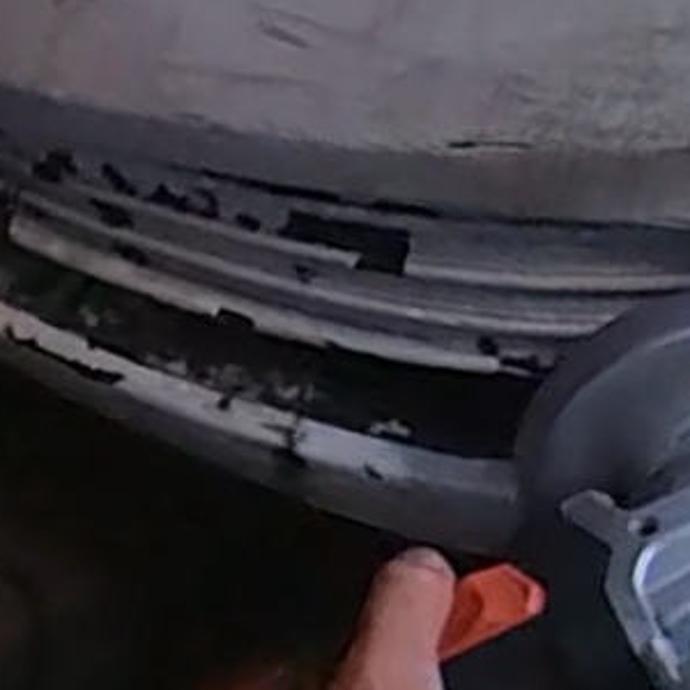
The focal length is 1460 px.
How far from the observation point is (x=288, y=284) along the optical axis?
0.535 metres

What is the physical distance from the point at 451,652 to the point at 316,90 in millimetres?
169

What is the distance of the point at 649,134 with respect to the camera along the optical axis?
41.7 cm

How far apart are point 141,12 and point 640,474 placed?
0.694 feet

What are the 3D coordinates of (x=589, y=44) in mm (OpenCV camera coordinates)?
(68, -83, 404)

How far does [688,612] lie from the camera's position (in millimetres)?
411

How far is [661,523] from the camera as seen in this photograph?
1.363 feet

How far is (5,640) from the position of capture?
856 millimetres

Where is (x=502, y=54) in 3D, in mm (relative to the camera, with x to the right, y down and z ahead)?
(45, -82, 412)

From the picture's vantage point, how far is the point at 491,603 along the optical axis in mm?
420

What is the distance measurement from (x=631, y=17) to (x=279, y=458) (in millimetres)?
244

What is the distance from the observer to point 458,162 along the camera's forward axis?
1.436 ft

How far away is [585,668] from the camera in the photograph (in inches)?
16.02

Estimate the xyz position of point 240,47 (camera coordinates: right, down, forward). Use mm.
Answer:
(-33, -93, 449)

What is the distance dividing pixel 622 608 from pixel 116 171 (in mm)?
257

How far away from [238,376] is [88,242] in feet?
0.269

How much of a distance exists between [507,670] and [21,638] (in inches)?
20.02

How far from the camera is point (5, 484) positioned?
0.950m
